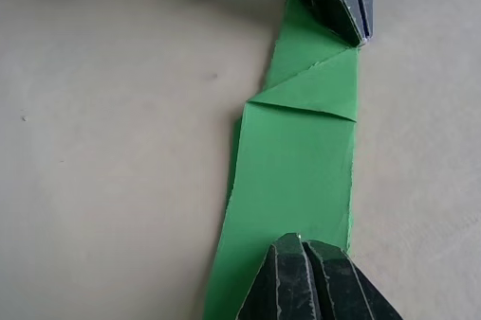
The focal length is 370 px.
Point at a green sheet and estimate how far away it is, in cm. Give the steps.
Position in the image: (293, 149)
Edges: (232, 169), (350, 190)
Span in the image = √((350 − 232)² + (190 − 169)²) = 120 px
Real span ≈ 3.8 cm
Distance = focal length × real span / span in the image = 370 × 3.8 / 120 = 11.7 cm
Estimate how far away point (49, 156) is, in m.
0.124
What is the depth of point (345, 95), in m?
0.129
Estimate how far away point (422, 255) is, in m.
0.105
